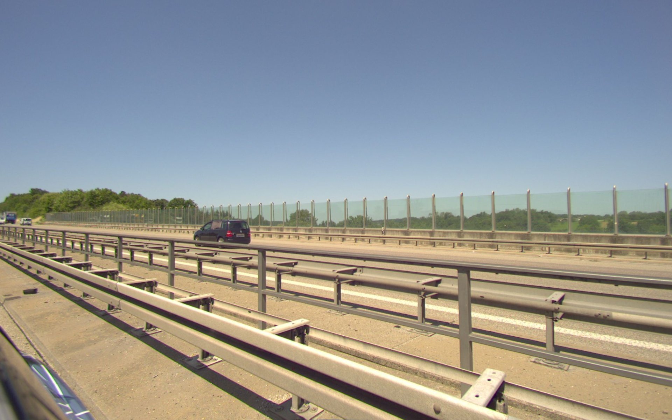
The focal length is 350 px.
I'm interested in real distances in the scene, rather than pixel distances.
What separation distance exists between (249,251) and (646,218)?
65.0 ft

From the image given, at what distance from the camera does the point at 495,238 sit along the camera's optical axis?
2170cm

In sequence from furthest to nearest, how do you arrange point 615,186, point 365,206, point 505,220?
point 365,206
point 505,220
point 615,186

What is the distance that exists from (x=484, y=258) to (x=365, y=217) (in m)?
12.8

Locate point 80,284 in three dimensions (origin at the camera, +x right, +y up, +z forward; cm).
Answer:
(-515, -152, 718)

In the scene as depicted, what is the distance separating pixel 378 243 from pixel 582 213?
43.2 ft

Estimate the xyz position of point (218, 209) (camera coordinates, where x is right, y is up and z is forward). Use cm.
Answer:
(-1375, -4, 4296)

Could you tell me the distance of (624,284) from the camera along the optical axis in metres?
9.09

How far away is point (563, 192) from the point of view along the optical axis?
64.4 feet

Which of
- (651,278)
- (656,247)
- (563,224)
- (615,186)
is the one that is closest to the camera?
(651,278)

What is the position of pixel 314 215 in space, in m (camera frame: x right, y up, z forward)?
(-1.53, -0.60, 32.55)

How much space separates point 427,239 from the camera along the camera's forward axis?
76.9 ft

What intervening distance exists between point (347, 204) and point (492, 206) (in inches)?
471

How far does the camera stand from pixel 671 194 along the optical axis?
16680 millimetres

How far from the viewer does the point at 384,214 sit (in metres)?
27.1

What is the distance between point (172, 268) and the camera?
31.8ft

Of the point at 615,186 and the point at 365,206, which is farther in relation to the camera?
the point at 365,206

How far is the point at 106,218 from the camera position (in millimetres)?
72431

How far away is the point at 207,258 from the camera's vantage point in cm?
745

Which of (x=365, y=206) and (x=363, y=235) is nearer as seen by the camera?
(x=363, y=235)

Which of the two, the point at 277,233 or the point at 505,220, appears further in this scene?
the point at 505,220

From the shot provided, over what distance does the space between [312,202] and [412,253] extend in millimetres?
14853

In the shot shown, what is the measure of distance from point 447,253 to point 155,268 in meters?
15.1
